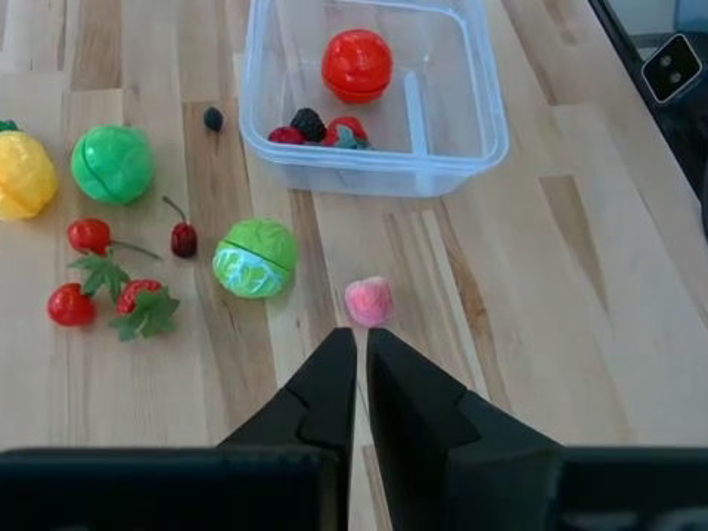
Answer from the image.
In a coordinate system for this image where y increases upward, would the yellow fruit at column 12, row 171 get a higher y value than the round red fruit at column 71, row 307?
Yes

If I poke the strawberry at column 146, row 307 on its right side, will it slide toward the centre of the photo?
No

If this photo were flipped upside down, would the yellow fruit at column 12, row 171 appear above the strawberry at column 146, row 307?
No

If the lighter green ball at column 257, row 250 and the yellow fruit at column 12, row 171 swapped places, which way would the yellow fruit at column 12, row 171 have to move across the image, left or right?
Right

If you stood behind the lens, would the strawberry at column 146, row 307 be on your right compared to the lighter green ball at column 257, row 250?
No

